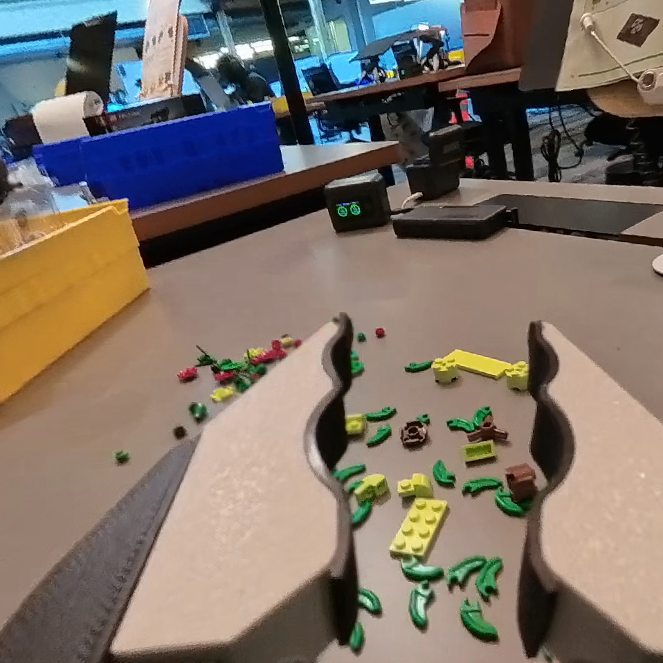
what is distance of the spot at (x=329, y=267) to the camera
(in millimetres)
The spot at (x=329, y=267) sits about 640 mm away.

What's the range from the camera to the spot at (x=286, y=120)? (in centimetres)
Roughly 398.4 cm.

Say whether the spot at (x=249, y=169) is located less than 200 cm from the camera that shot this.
Yes.

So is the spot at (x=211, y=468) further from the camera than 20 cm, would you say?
No.

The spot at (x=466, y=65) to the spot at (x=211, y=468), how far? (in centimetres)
261.0 cm

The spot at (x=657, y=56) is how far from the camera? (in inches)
Roughly 13.3 in from the viewpoint.

